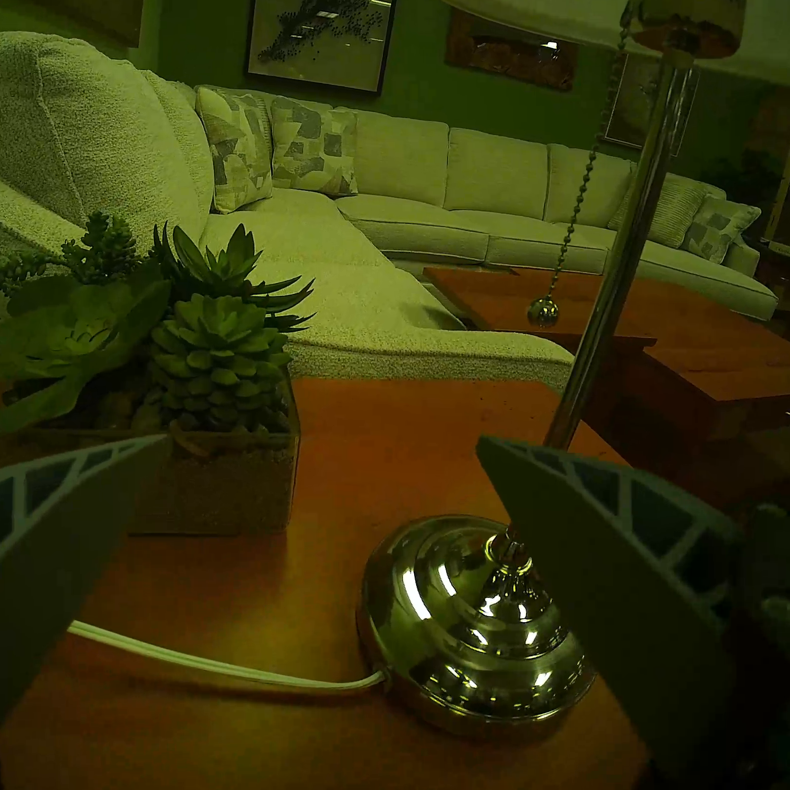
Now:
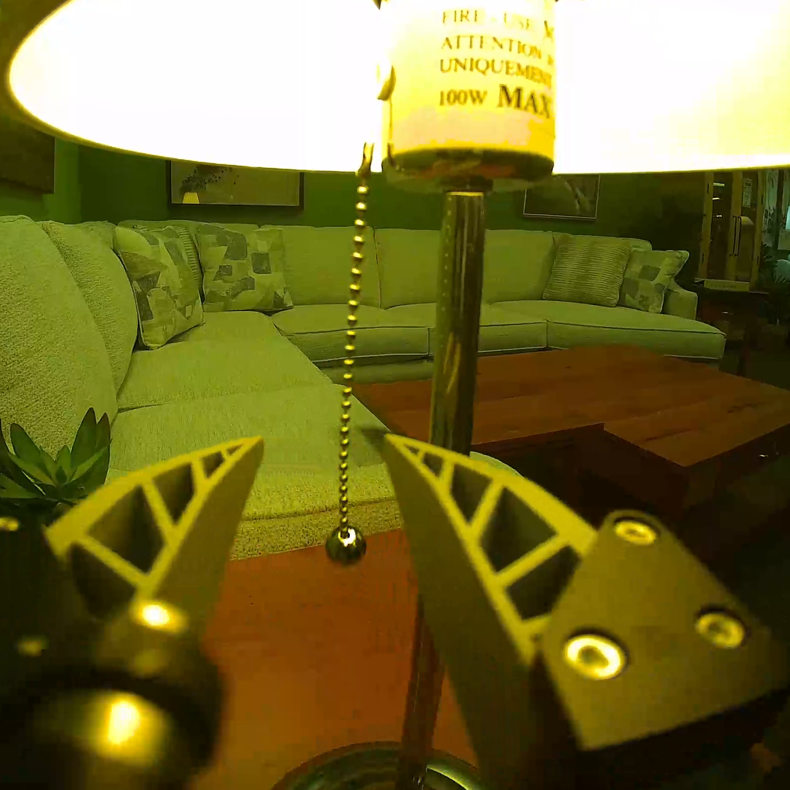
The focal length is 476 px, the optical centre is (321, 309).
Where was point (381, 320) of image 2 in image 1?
[443, 220]
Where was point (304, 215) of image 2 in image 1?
[380, 102]
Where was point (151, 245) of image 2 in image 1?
[232, 110]
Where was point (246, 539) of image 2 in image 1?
[340, 365]
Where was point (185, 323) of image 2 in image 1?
[255, 193]
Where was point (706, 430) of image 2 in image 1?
[743, 375]
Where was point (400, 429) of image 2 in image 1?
[475, 311]
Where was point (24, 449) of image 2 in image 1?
[186, 247]
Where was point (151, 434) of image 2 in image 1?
hidden
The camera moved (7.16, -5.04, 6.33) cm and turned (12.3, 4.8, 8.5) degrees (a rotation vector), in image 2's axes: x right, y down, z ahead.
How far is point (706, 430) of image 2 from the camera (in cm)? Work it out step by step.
In image 1: (743, 375)
Lens distortion: too large to triangulate
Depth: about 107.6 cm
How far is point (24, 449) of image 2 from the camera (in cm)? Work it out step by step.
In image 1: (186, 247)
Lens distortion: too large to triangulate
Depth: about 33.1 cm
